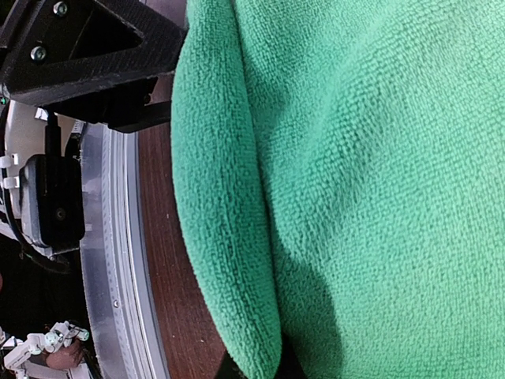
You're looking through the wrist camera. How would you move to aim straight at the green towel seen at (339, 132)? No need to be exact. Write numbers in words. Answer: Right by eighteen millimetres and up by seventy-four millimetres.
